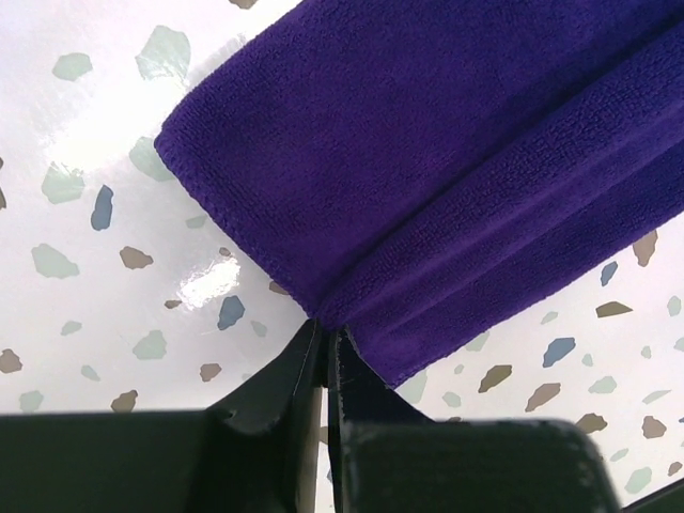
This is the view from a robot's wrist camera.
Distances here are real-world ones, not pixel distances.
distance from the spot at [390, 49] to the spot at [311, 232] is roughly 6cm
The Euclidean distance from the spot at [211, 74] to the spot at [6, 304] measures 11cm.
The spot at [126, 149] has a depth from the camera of 14cm.
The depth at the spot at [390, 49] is 13cm.
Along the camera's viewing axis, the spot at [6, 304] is 15cm out.
